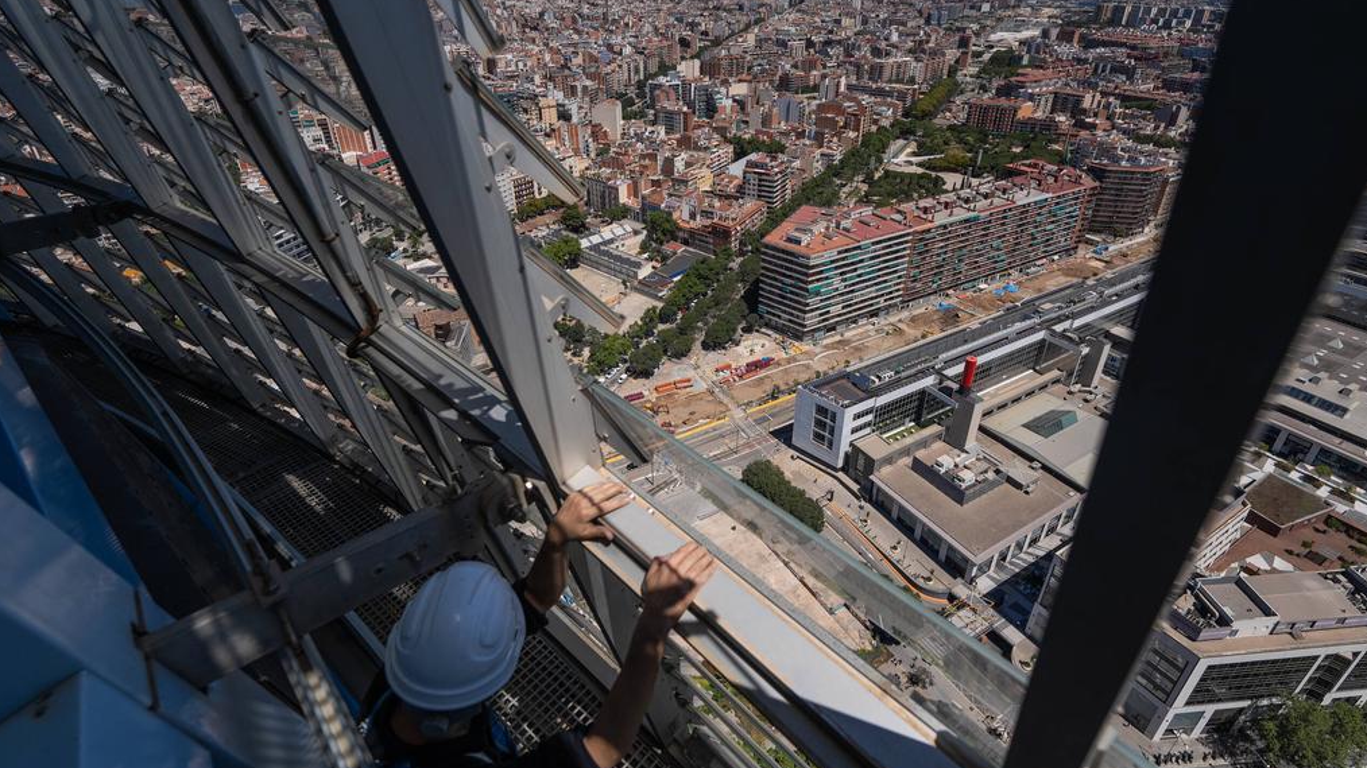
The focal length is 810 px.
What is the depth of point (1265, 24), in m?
0.873
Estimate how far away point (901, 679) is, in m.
1.298
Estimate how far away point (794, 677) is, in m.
1.300
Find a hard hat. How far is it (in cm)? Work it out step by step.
Location: (456, 639)
Endpoints: (411, 705), (500, 576)
Size in pixels = sqrt((500 - 411)^2 + (705 - 576)^2) = 157 px
True size ≈ 26.0 cm
Distance = focal length * true size / size in pixels = 810 * 26.0 / 157 = 134.1 cm
